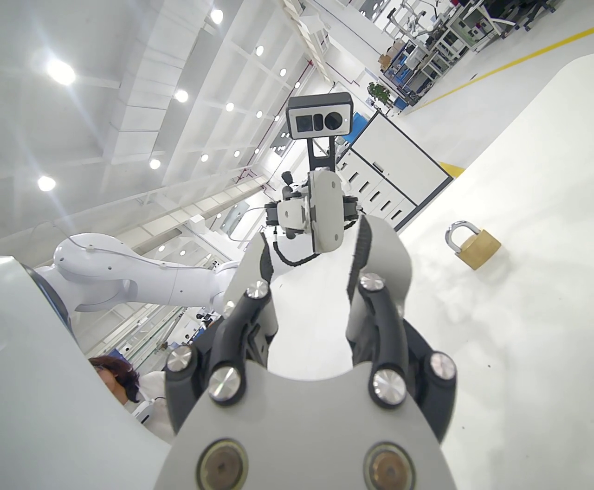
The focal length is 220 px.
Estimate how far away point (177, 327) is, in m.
4.915
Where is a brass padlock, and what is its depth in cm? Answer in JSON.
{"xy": [481, 245], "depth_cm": 26.2}
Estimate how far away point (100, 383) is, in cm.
28.1
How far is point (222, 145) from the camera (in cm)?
525.9
